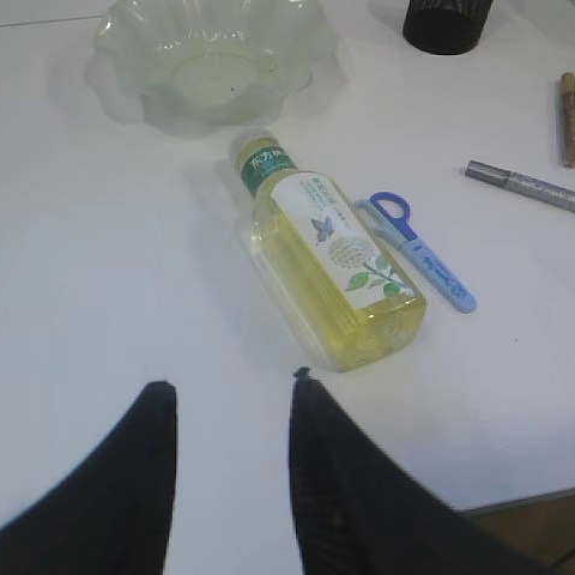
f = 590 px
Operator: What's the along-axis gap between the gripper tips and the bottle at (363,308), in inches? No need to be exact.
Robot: I'd say 9 inches.
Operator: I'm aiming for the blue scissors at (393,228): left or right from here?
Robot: Right for the blue scissors at (393,228).
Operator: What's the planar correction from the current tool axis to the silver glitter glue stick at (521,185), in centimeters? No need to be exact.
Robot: Aligning the claw with the silver glitter glue stick at (521,185) in the tool frame takes 24 centimeters right and 4 centimeters down.
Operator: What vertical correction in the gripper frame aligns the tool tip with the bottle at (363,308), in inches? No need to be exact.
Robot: The up/down offset of the bottle at (363,308) from the tool axis, in the tool frame, is 3 inches down.
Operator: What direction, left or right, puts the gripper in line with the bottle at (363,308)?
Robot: Right.
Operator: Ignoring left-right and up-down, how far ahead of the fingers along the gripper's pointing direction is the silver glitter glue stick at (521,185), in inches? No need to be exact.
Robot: Something like 15 inches.
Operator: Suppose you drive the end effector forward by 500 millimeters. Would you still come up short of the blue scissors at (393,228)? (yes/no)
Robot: No.
